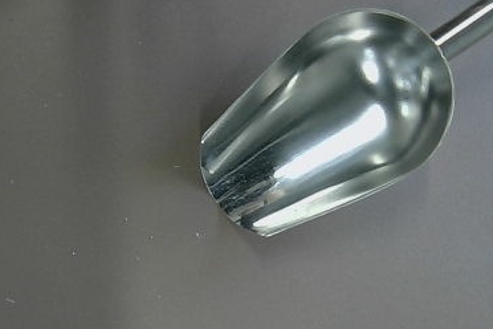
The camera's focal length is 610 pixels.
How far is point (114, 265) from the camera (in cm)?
37.0
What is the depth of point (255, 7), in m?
0.37
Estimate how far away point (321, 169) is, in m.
0.35
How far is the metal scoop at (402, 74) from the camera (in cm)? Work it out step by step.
Actual size ~ 8.1 cm
Endpoints: (358, 10), (444, 133)
Apparent size = sqrt((444 - 358)**2 + (133 - 10)**2) = 150 px
Depth = focal length * actual size / apparent size = 610 * 8.1 / 150 = 32.9 cm
